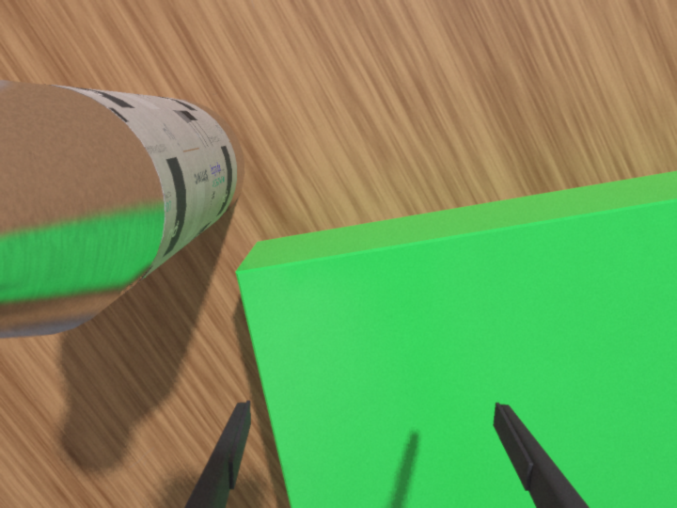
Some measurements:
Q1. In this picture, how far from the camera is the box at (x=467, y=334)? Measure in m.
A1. Estimated at 0.173m.

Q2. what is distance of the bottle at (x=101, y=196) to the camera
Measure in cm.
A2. Roughly 9.2cm.

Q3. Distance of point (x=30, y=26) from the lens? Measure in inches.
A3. That's 7.6in.

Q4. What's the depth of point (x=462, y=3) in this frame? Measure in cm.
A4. That's 18.8cm.

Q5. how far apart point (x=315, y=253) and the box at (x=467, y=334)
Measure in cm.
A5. Straight line: 5.8cm.

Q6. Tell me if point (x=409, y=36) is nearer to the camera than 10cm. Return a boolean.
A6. false

